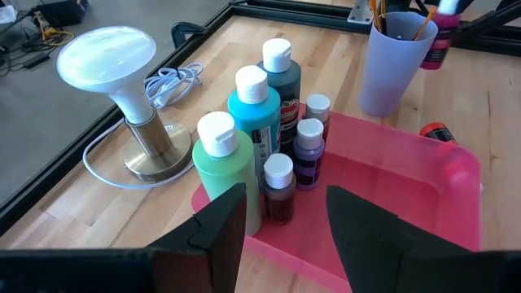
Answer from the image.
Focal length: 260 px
Operator: I need to know whether the green bottle seen at (224, 176) is less than 200 millimeters from the hand's fingertips. (Y/N)
Robot: Y
Operator: To get my fingers lined up with the teal bottle seen at (256, 114), which way and how far do I move sideways (mm)?
Robot: 17 to the left
Operator: The teal bottle seen at (256, 114) — how far ahead of the fingertips along the approach axis (mm)? Leave out the unit.
Robot: 130
Operator: Seen from my wrist camera, is the teal bottle seen at (256, 114) above or below my line, and how far (mm)?
Robot: 5 up
